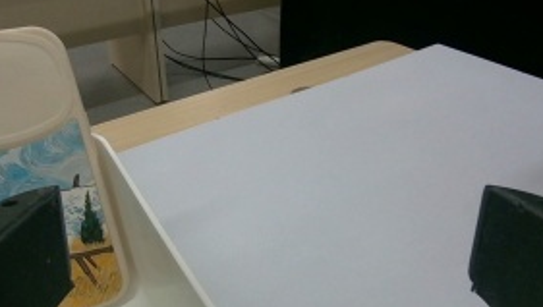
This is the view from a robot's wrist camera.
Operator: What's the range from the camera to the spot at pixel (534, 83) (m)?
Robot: About 0.562 meters.
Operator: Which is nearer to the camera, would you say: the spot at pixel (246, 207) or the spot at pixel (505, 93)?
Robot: Looks like the spot at pixel (246, 207).
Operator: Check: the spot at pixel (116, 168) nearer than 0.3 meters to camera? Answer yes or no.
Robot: yes
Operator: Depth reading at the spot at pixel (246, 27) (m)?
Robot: Close to 2.550 meters.
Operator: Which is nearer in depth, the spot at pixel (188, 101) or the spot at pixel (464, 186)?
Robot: The spot at pixel (464, 186) is closer.
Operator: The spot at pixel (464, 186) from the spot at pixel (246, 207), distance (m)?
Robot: roughly 0.195 meters
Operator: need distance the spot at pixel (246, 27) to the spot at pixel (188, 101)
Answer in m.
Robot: I'd say 2.132 meters.
